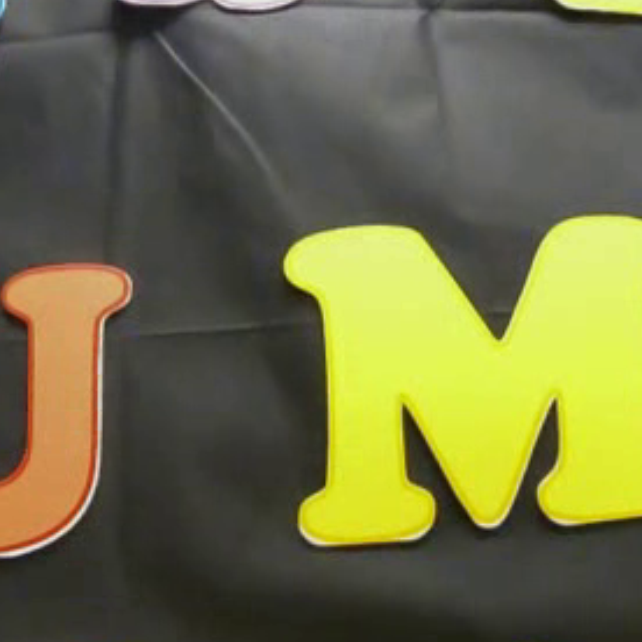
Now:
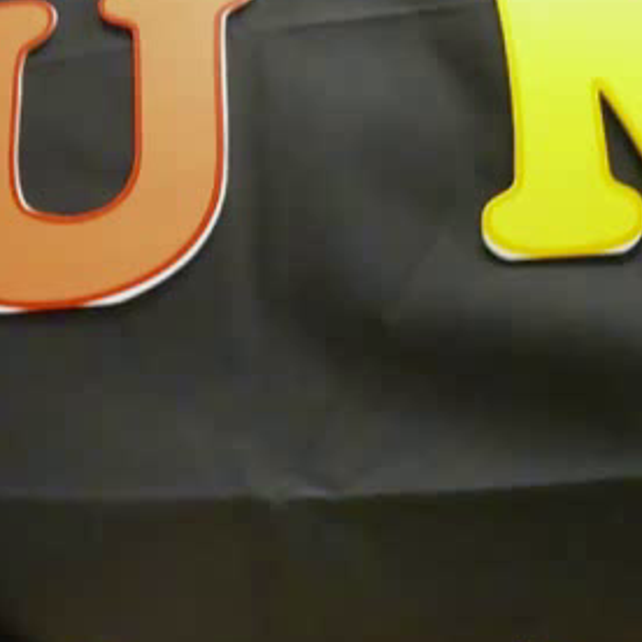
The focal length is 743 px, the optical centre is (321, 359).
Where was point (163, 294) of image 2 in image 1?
[49, 553]
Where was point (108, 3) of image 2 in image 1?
[9, 294]
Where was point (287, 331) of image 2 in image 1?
[141, 590]
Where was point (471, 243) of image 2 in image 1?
[289, 532]
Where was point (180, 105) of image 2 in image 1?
[63, 400]
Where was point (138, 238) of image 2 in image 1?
[28, 508]
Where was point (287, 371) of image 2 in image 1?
[141, 620]
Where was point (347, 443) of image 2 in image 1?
out of view
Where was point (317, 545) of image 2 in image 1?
out of view
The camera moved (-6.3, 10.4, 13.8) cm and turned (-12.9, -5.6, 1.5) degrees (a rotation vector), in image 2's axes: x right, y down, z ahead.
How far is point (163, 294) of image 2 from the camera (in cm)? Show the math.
Same point in image 1: (49, 553)
Lens distortion: too large to triangulate
Depth by eye ~ 48.4 cm
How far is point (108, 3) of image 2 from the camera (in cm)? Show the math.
Same point in image 1: (9, 294)
Lens distortion: too large to triangulate
Depth by eye ~ 50.1 cm
